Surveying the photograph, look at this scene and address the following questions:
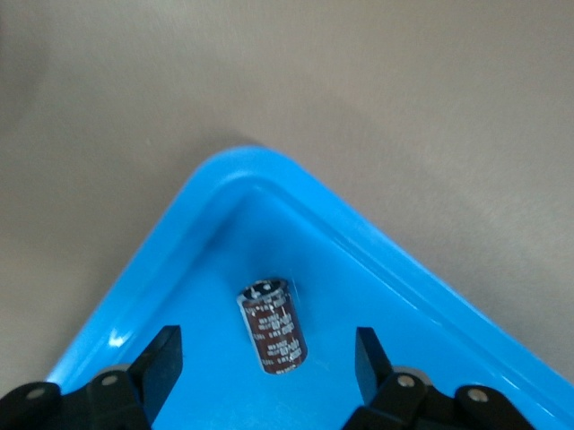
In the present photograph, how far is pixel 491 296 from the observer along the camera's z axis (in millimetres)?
210

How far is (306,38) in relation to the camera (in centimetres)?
18.3

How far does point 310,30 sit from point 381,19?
0.037 metres

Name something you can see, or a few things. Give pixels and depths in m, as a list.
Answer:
- tray floor [359,296]: 0.212 m
- dark brown capacitor [273,327]: 0.188 m

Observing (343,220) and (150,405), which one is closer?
(150,405)

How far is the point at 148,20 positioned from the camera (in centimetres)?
18.4

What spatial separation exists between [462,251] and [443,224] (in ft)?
0.068

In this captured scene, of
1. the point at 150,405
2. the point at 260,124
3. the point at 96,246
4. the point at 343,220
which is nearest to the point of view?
the point at 150,405

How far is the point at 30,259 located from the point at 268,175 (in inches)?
6.69

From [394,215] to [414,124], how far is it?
0.169 ft

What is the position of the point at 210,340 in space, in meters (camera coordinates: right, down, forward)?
(-0.051, 0.079, 0.223)

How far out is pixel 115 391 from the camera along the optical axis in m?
0.103

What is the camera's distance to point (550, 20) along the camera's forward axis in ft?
0.575

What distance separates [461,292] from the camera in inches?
8.27

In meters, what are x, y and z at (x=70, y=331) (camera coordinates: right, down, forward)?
(-0.146, 0.076, 0.230)

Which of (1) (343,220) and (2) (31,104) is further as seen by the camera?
(2) (31,104)

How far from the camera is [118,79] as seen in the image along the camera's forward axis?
0.629 feet

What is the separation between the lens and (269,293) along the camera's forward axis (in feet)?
0.621
